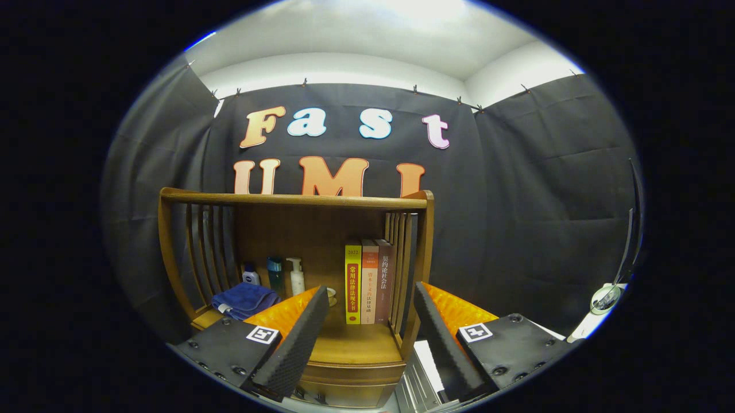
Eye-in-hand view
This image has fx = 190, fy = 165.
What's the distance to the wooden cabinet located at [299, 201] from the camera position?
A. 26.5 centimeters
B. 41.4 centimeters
A.
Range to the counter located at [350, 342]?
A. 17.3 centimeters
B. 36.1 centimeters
B.
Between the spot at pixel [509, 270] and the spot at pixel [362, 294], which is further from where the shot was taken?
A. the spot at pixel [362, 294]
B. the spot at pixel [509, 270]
B.
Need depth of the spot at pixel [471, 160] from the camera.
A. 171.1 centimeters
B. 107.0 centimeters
B.
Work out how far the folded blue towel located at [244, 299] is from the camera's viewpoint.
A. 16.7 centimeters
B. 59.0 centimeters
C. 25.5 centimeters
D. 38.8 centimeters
D.
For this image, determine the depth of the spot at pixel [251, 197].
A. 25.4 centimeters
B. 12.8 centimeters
A.
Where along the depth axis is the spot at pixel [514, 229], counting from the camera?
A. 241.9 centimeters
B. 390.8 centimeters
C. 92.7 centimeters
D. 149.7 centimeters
C.
